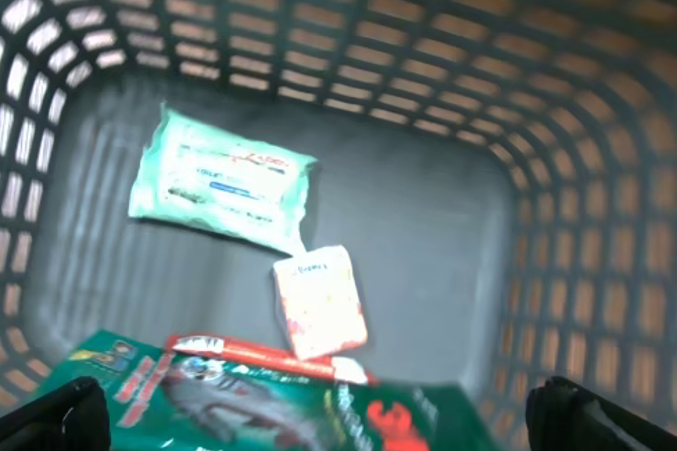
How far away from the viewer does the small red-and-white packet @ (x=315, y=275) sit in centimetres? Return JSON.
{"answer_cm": 32.9}
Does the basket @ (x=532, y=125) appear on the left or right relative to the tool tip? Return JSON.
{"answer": "right"}
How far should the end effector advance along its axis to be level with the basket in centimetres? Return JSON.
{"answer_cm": 24.5}
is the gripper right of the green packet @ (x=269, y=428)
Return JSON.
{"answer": true}
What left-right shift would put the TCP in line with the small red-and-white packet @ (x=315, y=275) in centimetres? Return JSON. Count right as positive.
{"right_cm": -0.7}
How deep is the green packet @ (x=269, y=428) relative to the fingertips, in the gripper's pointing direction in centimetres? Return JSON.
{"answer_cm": 11.0}
